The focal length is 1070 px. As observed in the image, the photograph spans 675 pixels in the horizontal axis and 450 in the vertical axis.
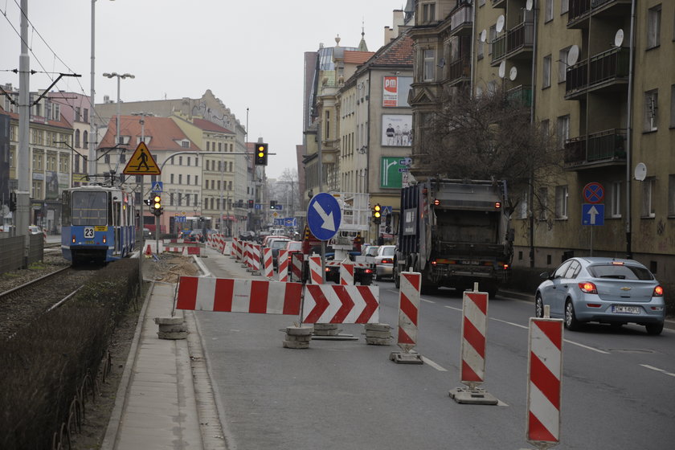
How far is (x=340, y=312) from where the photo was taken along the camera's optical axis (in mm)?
15531

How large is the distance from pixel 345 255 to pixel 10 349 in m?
32.4

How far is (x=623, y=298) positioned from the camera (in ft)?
64.0

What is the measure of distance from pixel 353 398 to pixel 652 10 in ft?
88.8

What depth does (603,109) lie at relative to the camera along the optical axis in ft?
127

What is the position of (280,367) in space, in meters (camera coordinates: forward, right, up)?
(13.27, -0.71, -1.77)

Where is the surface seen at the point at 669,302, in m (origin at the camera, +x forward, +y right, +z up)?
(22.89, 7.13, -1.66)

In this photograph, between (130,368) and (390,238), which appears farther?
(390,238)

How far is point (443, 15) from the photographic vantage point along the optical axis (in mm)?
65438

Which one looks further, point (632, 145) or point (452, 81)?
point (452, 81)

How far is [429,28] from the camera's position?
64312 millimetres

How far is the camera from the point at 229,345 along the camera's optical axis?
52.3ft

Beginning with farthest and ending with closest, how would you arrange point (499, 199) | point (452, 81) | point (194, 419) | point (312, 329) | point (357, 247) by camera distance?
point (452, 81)
point (357, 247)
point (499, 199)
point (312, 329)
point (194, 419)

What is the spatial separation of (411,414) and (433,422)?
1.46 ft

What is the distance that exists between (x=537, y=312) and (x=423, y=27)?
1750 inches

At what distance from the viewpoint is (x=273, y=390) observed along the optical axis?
11.3 m

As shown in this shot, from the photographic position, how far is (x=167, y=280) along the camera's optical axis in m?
35.0

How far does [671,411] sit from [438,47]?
54961mm

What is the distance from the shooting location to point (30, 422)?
16.9 feet

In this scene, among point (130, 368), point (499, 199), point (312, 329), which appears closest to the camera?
point (130, 368)

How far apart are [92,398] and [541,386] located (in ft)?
13.2

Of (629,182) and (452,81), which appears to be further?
(452,81)

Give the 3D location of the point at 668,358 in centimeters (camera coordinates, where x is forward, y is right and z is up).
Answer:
(1573, 489, -197)
